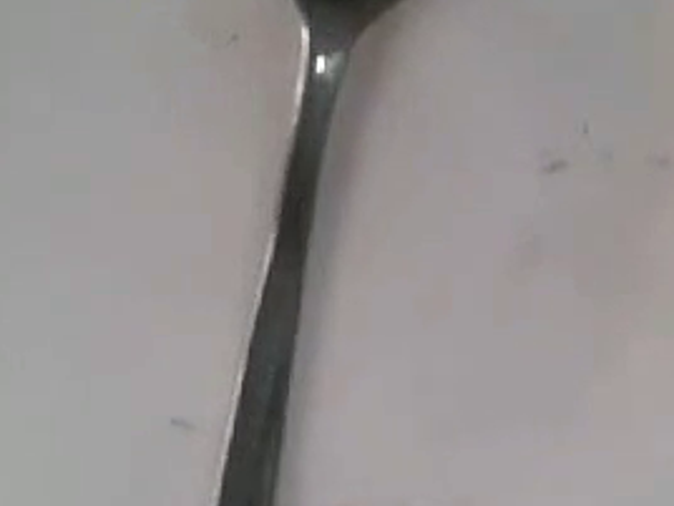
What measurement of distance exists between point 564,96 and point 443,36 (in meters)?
0.019

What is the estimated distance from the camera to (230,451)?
0.561 feet

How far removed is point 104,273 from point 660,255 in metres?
0.077

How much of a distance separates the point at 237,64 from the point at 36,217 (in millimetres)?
32

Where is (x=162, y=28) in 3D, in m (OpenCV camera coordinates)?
(-0.021, -0.027, 0.152)

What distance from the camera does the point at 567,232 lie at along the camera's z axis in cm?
17.1

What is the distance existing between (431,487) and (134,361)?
0.047 metres

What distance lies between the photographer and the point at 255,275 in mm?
164

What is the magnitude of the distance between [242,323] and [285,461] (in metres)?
0.022

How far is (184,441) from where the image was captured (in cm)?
16.9

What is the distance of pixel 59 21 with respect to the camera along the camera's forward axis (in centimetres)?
15.0

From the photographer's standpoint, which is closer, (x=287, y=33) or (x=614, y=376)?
(x=287, y=33)

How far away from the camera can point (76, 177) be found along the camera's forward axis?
6.13 inches

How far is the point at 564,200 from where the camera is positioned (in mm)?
169

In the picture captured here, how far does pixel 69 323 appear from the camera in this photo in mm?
161

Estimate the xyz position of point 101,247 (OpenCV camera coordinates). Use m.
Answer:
(-0.030, -0.001, 0.159)

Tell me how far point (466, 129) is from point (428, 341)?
30 millimetres

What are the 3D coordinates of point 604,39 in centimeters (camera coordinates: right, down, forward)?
(3.5, -2.8, 16.4)

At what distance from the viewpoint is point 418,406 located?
17.4 cm

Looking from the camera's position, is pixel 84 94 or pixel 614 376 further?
pixel 614 376

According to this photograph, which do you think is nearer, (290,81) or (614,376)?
(290,81)
